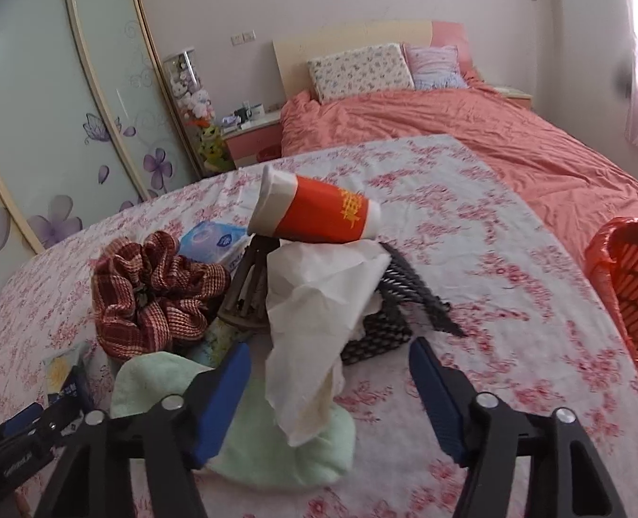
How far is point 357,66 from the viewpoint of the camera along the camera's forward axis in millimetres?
1664

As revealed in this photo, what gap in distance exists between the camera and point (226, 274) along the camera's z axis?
0.655 ft

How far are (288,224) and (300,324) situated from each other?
70 mm

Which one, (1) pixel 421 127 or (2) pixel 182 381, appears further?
(1) pixel 421 127

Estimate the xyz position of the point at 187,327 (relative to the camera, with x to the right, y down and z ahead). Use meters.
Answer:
(-0.081, 0.041, 0.161)

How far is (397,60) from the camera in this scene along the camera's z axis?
1644mm

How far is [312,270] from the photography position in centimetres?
15.7

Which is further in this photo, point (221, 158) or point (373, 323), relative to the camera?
point (221, 158)

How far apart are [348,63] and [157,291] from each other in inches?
80.50

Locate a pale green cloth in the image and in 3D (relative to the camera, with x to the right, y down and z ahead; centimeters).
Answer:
(286,452), at (-1.7, 9.5, 11.9)

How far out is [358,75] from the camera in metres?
1.679

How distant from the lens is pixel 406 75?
1.674m

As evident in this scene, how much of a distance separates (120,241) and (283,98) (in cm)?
223.7

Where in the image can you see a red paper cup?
(319, 211)

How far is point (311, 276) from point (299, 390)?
6.1cm

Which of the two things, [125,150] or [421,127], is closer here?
[421,127]

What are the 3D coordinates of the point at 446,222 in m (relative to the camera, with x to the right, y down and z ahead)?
(0.113, -0.034, 0.240)

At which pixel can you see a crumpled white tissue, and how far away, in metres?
(319, 306), 0.135 metres

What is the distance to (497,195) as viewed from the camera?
0.841 ft

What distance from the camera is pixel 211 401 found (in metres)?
0.076
